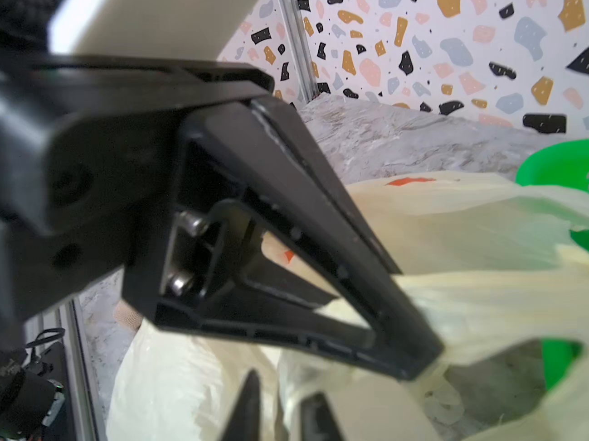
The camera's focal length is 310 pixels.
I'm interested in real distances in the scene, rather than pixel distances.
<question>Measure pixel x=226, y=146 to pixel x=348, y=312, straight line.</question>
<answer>5.3 cm</answer>
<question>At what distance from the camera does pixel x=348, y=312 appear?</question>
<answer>8.6 cm</answer>
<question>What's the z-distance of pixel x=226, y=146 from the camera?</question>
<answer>6.2 cm</answer>
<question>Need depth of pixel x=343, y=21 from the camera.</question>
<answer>65.2 cm</answer>
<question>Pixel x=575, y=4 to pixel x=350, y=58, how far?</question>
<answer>39.3 cm</answer>
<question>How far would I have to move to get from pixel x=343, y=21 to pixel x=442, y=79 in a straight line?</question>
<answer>24.5 cm</answer>
